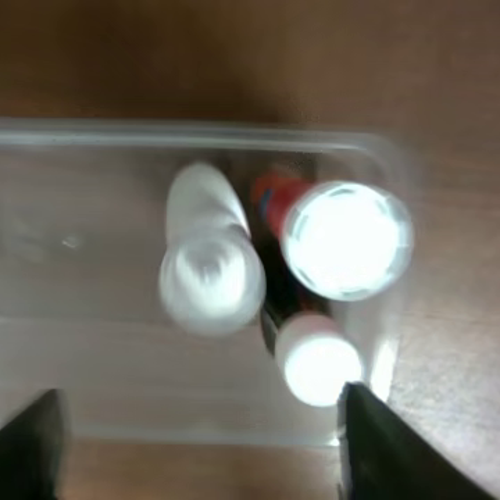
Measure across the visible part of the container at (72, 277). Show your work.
True size ≈ 18.3 cm
Edges: (67, 395), (80, 122)
Size in pixels = √((80 - 67)² + (395 - 122)²) = 273 px
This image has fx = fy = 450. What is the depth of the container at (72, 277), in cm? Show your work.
Distance = focal length × true size / size in pixels = 450 × 18.3 / 273 = 30.2 cm
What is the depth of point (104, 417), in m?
0.314
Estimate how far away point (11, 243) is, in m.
0.287
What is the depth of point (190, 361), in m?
0.300
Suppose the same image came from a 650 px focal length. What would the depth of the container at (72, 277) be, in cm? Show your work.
Distance = focal length × true size / size in pixels = 650 × 18.3 / 273 = 43.6 cm
